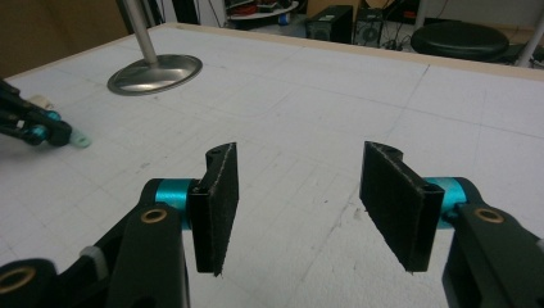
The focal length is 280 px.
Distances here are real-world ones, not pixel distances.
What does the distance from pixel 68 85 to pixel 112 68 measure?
73 mm

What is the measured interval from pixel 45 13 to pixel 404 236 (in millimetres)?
1926

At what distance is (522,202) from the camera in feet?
0.656

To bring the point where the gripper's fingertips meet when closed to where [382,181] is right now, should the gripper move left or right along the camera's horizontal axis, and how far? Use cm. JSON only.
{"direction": "right", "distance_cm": 2.7}

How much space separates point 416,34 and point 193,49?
91.5cm

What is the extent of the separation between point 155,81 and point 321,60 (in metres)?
0.250

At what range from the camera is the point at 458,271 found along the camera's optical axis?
0.218ft

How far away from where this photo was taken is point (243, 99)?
0.355 meters

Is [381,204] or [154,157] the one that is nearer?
[381,204]

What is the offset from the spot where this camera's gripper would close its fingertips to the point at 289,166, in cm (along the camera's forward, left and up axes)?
(13.9, -0.7, -0.5)

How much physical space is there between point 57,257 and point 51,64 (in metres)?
0.492

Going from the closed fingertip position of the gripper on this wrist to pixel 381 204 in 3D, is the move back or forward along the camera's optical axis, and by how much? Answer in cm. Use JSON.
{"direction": "back", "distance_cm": 2.1}

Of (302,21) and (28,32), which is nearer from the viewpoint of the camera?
(28,32)

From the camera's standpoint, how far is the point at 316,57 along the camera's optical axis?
17.41 inches

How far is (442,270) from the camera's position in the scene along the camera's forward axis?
0.167 metres

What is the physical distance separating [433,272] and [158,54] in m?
0.487

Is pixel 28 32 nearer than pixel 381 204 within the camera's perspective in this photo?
No

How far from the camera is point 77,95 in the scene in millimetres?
409

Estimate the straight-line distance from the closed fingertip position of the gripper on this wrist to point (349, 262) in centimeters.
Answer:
9.9

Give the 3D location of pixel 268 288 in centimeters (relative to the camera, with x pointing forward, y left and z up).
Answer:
(16.9, 0.2, -8.2)

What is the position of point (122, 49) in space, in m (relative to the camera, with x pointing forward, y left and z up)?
(0.564, 0.304, 0.212)

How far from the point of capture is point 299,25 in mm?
2778

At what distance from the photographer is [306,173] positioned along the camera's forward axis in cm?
24.2

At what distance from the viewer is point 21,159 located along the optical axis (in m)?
0.295

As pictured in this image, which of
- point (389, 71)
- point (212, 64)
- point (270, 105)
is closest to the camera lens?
point (270, 105)

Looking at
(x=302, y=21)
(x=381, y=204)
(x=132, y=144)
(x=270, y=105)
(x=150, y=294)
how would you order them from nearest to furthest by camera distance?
(x=150, y=294) < (x=381, y=204) < (x=132, y=144) < (x=270, y=105) < (x=302, y=21)

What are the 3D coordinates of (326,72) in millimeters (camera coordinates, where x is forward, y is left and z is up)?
(395, -77, 115)
